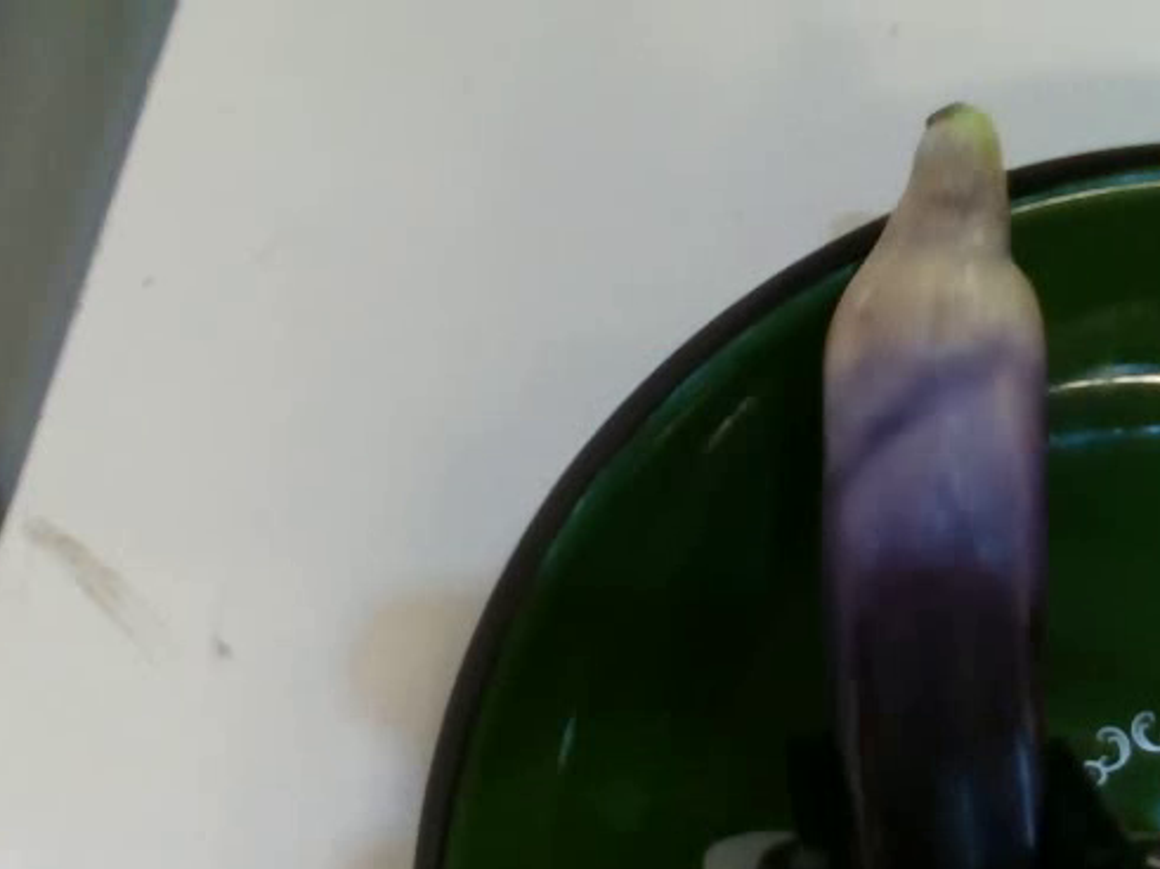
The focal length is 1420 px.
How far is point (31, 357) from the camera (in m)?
0.59
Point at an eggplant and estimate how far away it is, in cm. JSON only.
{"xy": [936, 541], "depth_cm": 15.8}
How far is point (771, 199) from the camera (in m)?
0.25
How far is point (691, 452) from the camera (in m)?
0.22
